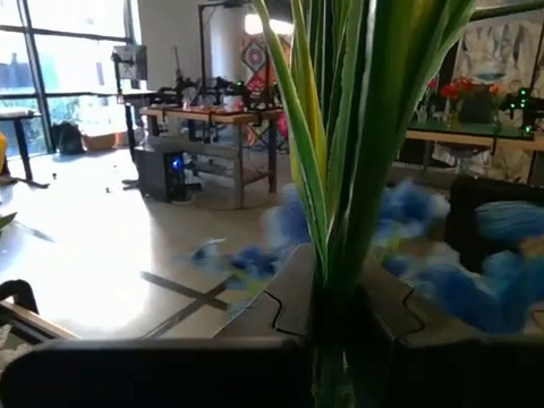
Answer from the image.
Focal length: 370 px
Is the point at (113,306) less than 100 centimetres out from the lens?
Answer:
Nope
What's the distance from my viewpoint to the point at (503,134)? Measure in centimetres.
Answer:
230.8
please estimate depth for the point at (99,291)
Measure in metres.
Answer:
2.274
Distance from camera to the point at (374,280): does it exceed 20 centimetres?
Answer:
Nope
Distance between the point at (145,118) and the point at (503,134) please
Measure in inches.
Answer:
132.1
